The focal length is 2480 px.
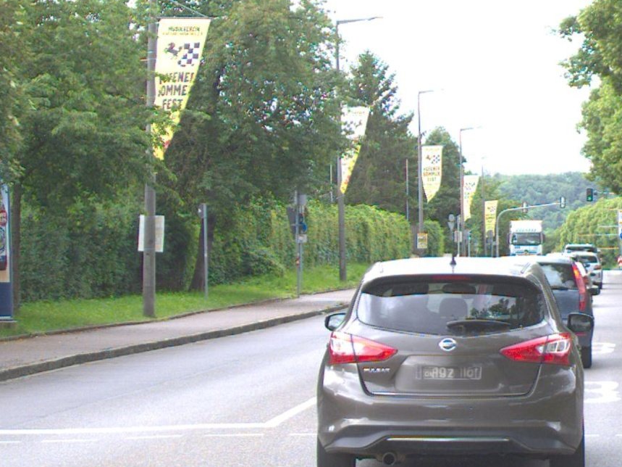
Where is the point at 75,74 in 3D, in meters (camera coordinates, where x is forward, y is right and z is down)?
(50.08, -4.71, -3.15)

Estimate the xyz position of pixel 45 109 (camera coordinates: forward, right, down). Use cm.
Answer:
(4190, -444, -206)

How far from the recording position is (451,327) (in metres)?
15.5

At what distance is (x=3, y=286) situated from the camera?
44.6 m

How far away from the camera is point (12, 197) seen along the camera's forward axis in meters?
41.8

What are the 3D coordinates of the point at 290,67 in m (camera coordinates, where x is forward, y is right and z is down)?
(76.73, -0.65, -5.09)

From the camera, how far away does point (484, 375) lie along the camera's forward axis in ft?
50.1

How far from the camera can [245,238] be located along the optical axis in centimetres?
8016

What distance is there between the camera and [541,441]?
15.3 m

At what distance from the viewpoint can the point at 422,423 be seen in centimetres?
1522

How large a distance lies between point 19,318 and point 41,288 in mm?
6118

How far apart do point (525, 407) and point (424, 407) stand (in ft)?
2.04

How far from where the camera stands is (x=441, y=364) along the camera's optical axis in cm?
1536

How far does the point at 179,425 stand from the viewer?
23.1m

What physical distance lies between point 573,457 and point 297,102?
5832cm
